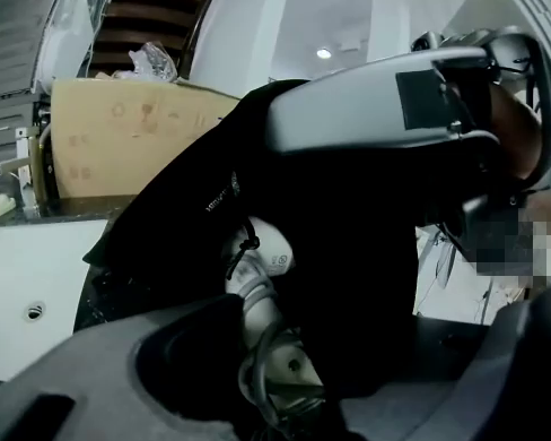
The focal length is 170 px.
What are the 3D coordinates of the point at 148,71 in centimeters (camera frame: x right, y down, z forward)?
(-34.9, -40.9, 30.0)

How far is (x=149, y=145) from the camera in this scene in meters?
0.307

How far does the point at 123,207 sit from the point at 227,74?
2.736ft

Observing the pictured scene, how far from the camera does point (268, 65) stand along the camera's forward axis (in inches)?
21.78

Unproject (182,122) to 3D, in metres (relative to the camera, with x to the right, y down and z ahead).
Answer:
(-0.211, -0.221, 0.321)

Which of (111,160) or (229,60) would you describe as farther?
(229,60)

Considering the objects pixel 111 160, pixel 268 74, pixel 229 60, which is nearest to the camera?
pixel 111 160

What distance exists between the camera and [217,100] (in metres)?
0.334

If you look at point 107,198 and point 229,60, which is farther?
point 229,60

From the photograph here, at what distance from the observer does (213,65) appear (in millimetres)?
857

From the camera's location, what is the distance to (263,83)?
1.920ft

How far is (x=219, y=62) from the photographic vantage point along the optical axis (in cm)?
77.0

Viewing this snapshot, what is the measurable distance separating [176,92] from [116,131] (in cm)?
15.6

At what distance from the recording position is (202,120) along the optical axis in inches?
13.53

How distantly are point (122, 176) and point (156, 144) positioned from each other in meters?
0.115

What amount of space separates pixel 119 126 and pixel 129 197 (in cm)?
16.6

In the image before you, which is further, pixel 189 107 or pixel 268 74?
pixel 268 74

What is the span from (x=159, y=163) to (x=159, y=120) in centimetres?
10.1

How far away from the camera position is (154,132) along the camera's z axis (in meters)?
0.298

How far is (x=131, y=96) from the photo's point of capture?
229 millimetres

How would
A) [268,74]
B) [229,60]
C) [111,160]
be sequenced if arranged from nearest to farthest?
[111,160] → [268,74] → [229,60]

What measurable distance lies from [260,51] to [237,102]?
417 millimetres

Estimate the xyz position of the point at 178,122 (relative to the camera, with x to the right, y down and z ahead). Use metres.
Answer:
(-0.217, -0.219, 0.316)
